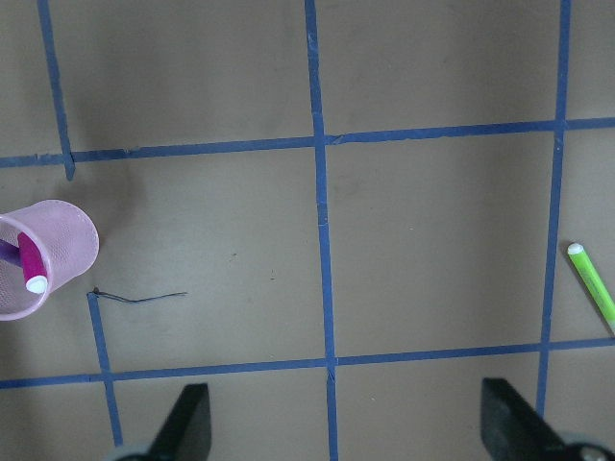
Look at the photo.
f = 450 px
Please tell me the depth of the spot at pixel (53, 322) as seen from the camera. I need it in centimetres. 47.5 cm.
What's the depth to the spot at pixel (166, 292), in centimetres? 47.0 cm.
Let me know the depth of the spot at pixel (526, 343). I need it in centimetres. 49.2 cm.
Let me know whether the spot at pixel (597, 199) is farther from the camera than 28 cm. Yes.
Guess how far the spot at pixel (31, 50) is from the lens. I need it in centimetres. 41.2 cm.
